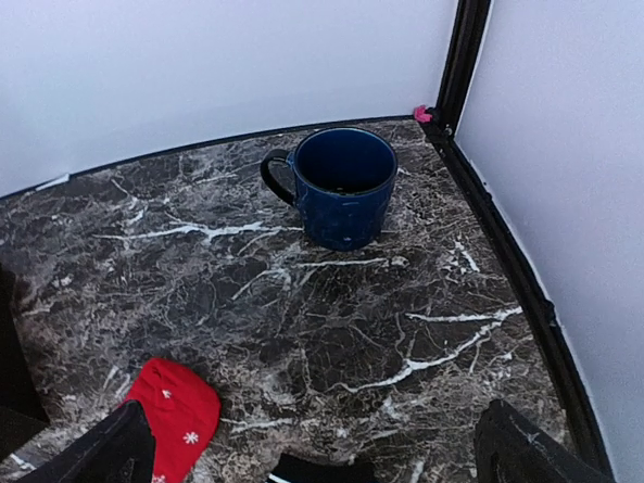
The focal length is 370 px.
If the gripper closed right now aiming at the red sock located at <180, 404>, on which side of the gripper, from the camera's view, would the red sock located at <180, 404> be left behind, right or left?
(1) right
(2) left
-> 2
With columns numbered from the right edge, is the column shift that would bring the black divided box located at <9, 412> to the centre positive or negative?
(1) negative
(2) positive
-> 1
If the camera pans left, will the red sock located at <180, 404> drift toward the middle of the frame?
(1) yes
(2) no
-> 1
